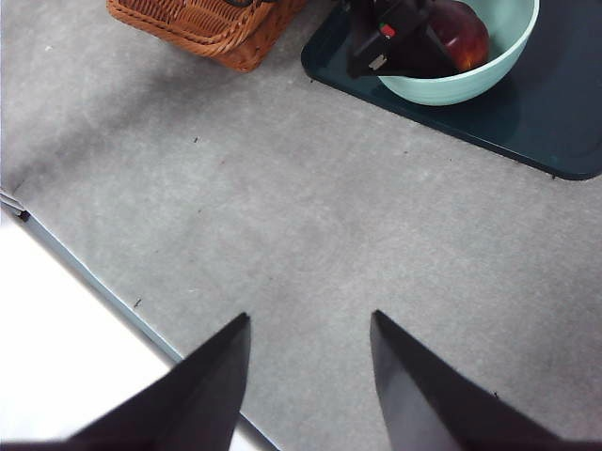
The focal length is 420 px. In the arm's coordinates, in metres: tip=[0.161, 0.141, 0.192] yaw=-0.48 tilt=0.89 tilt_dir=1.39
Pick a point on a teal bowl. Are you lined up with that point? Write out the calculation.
Teal bowl: at (511, 19)
Going straight down, the gripper lands at: (400, 389)
Offset right in the image ≈ 0.107 m
Offset up in the image ≈ 0.245 m
Image right, in the arm's axes = (cos(yaw), sin(yaw)) = (cos(-0.48), sin(-0.48)) = (0.887, -0.462)
Image up, in the arm's axes = (-sin(yaw), cos(yaw)) = (0.462, 0.887)
Move = offset right * image right + offset up * image up = 0.107 * (0.887, -0.462) + 0.245 * (0.462, 0.887) = (0.208, 0.168) m
Target = tip + move = (0.161, 0.141) + (0.208, 0.168) = (0.369, 0.309) m
Length of the move = sqrt(0.208^2 + 0.168^2) = 0.267 m
Lined up (within 0.02 m)? 0.267 >= 0.02, so no
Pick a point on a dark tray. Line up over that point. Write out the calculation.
Dark tray: at (540, 117)
Going straight down, the gripper lands at: (400, 389)
Offset right in the image ≈ 0.117 m
Offset up in the image ≈ 0.180 m
Image right, in the arm's axes = (cos(yaw), sin(yaw)) = (cos(-0.48), sin(-0.48)) = (0.887, -0.462)
Image up, in the arm's axes = (-sin(yaw), cos(yaw)) = (0.462, 0.887)
Move = offset right * image right + offset up * image up = 0.117 * (0.887, -0.462) + 0.180 * (0.462, 0.887) = (0.187, 0.106) m
Target = tip + move = (0.161, 0.141) + (0.187, 0.106) = (0.348, 0.247) m
Length of the move = sqrt(0.187^2 + 0.106^2) = 0.215 m
Lined up to begin with (within 0.02 m)? 0.215 >= 0.02, so no
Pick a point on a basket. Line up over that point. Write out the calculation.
Basket: at (237, 37)
Going straight down, the gripper lands at: (400, 389)
Offset right in the image ≈ -0.100 m
Offset up in the image ≈ 0.267 m
Image right, in the arm's axes = (cos(yaw), sin(yaw)) = (cos(-0.48), sin(-0.48)) = (0.887, -0.462)
Image up, in the arm's axes = (-sin(yaw), cos(yaw)) = (0.462, 0.887)
Move = offset right * image right + offset up * image up = -0.100 * (0.887, -0.462) + 0.267 * (0.462, 0.887) = (0.035, 0.283) m
Target = tip + move = (0.161, 0.141) + (0.035, 0.283) = (0.196, 0.424) m
Length of the move = sqrt(0.035^2 + 0.283^2) = 0.285 m
Lined up to begin with (within 0.02 m)? 0.285 >= 0.02, so no
